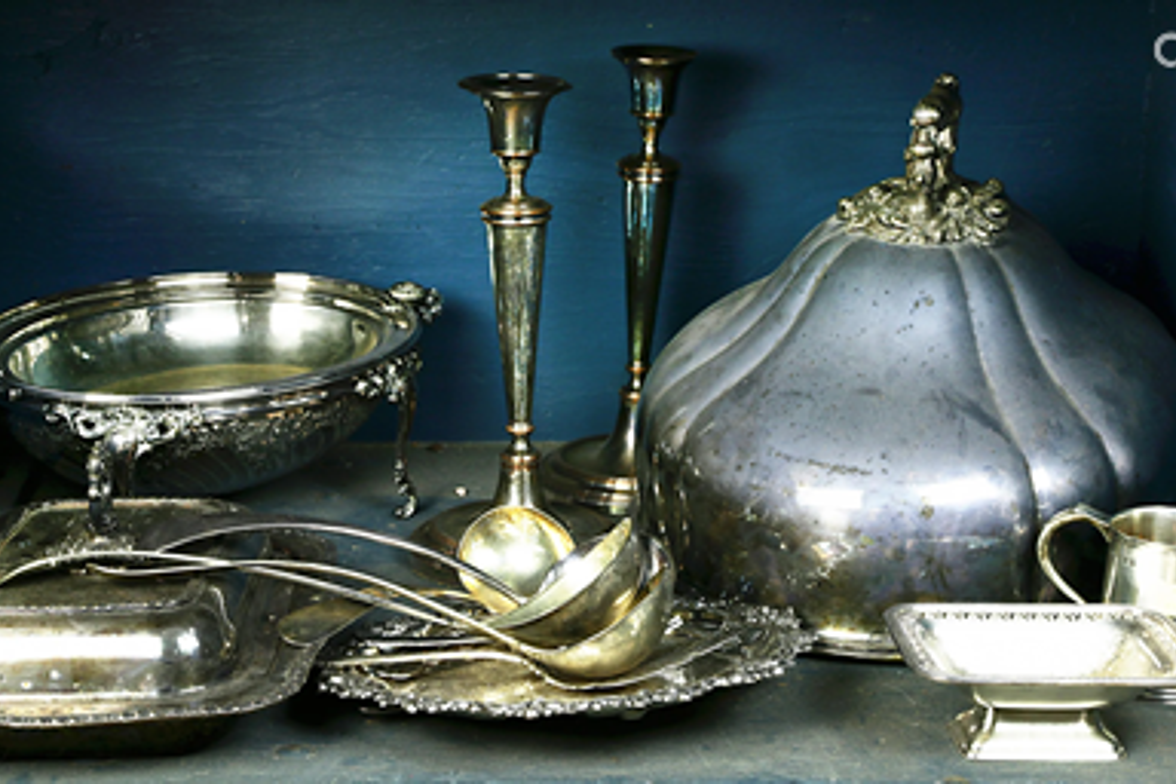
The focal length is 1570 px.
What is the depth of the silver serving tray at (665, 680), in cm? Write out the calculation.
Edges: (317, 683), (807, 647)
Real size ~ 33.8 cm
Apparent size = sqrt((807 - 317)**2 + (683 - 647)**2) = 491 px
Distance = focal length * real size / apparent size = 1570 * 33.8 / 491 = 108.1 cm
